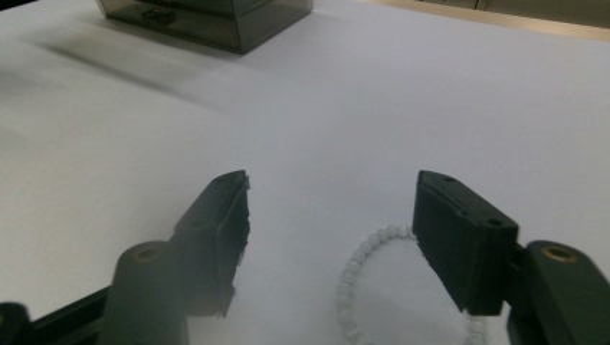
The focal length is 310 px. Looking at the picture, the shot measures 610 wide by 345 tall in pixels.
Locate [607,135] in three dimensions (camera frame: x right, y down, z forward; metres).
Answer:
(0.195, -0.023, 0.200)

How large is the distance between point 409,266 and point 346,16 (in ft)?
1.012

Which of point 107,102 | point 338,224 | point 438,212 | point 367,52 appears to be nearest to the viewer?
point 438,212

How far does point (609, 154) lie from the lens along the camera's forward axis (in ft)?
0.619

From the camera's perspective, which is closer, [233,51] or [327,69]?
[327,69]

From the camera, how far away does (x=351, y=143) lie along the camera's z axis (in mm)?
207

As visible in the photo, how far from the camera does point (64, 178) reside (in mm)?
196

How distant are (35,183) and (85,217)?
54 mm

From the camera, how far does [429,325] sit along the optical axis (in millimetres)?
127

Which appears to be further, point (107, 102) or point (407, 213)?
point (107, 102)

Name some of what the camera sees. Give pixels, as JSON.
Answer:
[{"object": "white beaded bracelet", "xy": [360, 281]}]

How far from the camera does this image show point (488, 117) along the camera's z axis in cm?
22.0

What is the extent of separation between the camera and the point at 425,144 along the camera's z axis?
203 mm

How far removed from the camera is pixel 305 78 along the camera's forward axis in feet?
0.878

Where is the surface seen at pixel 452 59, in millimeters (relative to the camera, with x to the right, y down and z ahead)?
(133, -101, 279)

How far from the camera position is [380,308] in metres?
0.133

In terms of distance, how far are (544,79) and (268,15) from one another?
0.252m

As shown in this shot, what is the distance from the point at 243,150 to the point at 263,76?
0.315 feet
